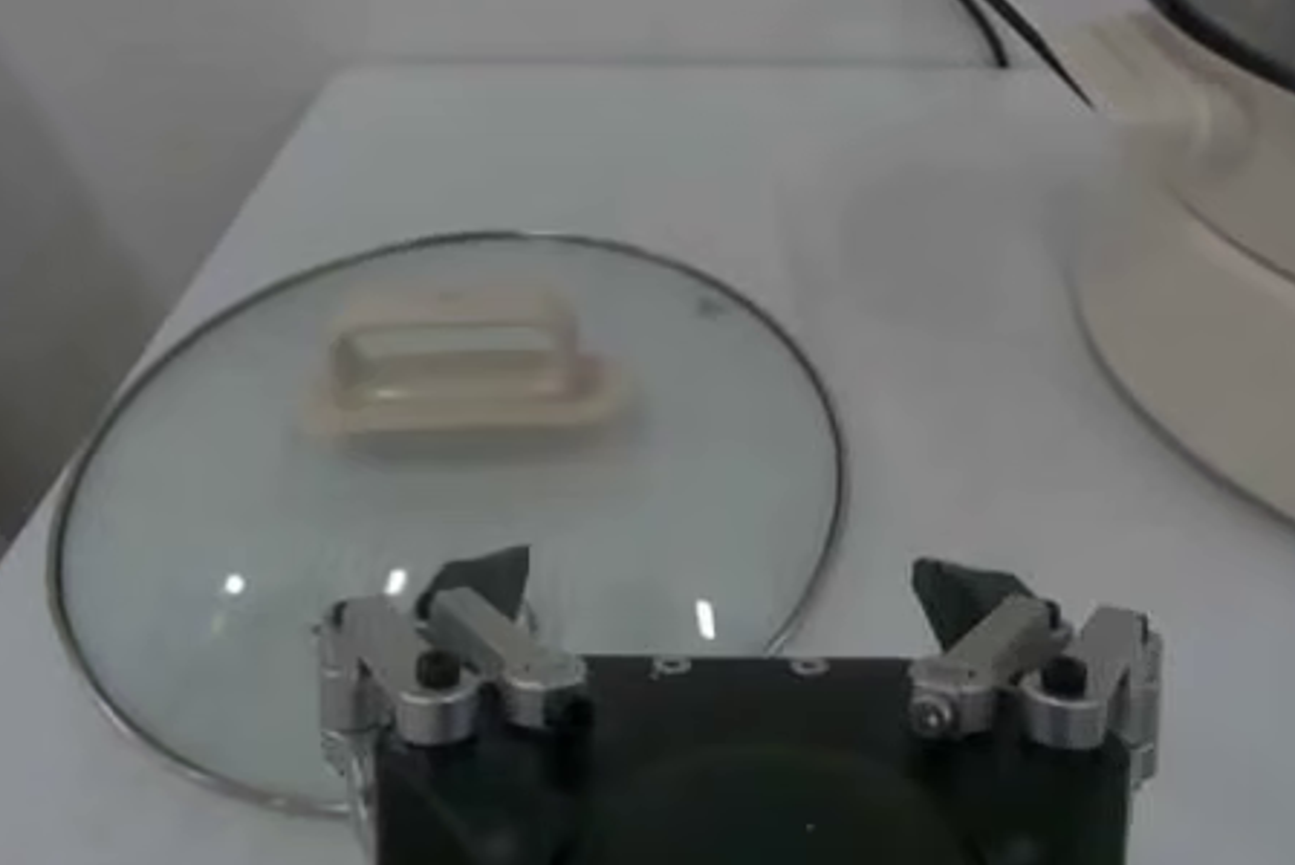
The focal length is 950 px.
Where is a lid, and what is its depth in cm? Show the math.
Position in the image: (484, 391)
Edge pixels: (64, 635), (804, 360)
Size in pixels = sqrt((804 - 64)**2 + (635 - 360)**2) = 789 px
Actual size ~ 27.9 cm
Distance = focal length * actual size / size in pixels = 950 * 27.9 / 789 = 33.6 cm
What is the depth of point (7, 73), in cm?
63.9
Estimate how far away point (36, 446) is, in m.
0.846
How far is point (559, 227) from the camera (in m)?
0.488
